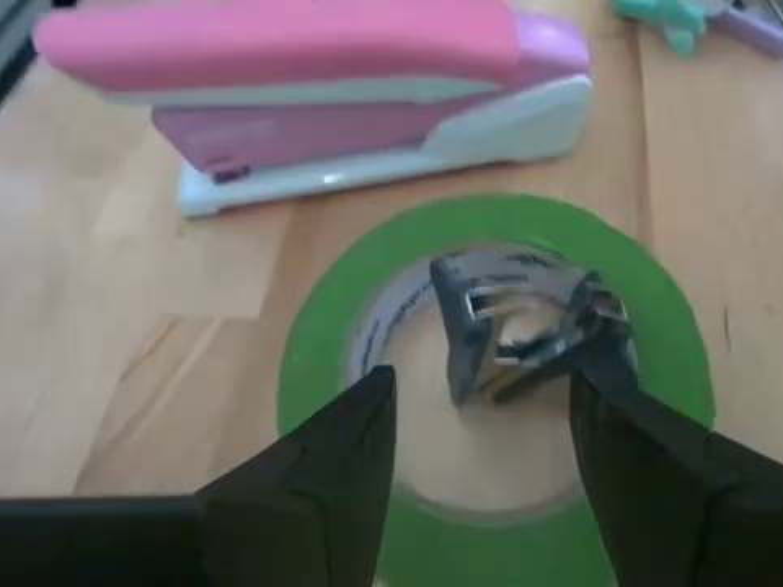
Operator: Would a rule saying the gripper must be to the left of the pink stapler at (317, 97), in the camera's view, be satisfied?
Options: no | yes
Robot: no
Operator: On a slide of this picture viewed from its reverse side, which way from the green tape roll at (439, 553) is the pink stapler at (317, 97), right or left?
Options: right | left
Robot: right
